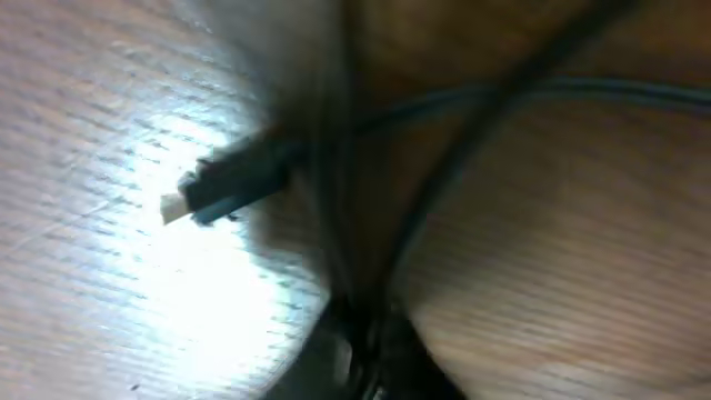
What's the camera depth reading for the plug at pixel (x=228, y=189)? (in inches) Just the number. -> 3.1
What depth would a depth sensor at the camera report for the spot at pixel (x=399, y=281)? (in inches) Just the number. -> 3.7
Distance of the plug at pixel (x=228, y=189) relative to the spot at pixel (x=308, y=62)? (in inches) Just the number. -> 1.3
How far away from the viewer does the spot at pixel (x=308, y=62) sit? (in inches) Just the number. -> 2.8
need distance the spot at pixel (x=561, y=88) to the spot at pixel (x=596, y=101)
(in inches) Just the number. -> 0.4
